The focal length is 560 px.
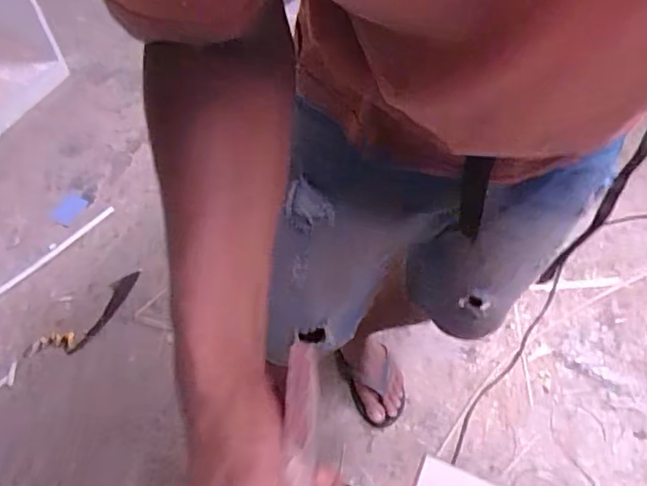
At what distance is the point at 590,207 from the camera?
59.0 centimetres

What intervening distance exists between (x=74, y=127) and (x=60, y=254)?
0.428m

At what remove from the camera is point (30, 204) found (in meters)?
1.434

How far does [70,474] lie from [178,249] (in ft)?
3.276

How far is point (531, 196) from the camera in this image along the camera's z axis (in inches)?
21.99

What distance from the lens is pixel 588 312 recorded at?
4.191 ft

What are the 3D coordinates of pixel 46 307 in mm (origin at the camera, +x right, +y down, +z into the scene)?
(-639, 149, 1302)

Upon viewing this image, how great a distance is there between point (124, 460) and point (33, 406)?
23.4cm

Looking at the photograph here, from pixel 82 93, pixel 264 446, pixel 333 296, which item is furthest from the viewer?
pixel 82 93

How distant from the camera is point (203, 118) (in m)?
0.341

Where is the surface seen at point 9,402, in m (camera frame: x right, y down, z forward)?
(-0.669, 0.339, 1.201)

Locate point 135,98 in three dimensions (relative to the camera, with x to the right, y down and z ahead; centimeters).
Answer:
(-57.7, -44.2, 173.1)

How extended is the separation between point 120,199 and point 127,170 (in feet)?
0.298

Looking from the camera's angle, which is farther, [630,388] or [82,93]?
[82,93]

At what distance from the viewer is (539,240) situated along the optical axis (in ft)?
2.065

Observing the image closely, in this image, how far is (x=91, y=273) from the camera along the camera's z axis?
1.346 meters

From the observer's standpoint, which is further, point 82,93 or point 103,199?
point 82,93

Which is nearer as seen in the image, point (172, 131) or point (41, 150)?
point (172, 131)

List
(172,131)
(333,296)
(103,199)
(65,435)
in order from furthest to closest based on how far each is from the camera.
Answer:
(103,199), (65,435), (333,296), (172,131)

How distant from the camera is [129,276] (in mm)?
1352

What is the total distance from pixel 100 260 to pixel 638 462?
1.247 metres

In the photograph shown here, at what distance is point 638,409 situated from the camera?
3.808 feet

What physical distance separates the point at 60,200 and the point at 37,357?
42.4 centimetres
